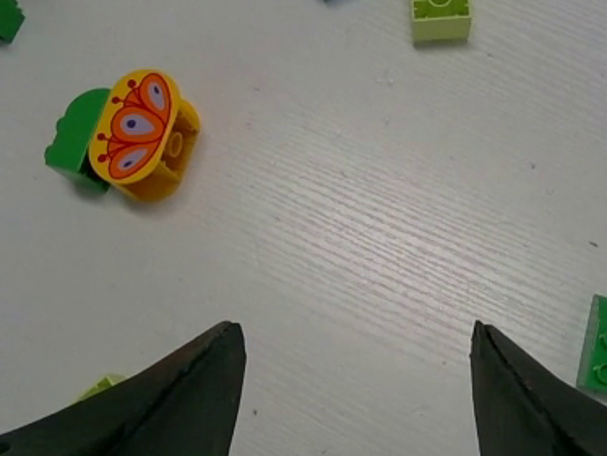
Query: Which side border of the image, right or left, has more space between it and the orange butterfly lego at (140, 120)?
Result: Right.
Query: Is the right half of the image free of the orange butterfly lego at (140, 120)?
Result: Yes.
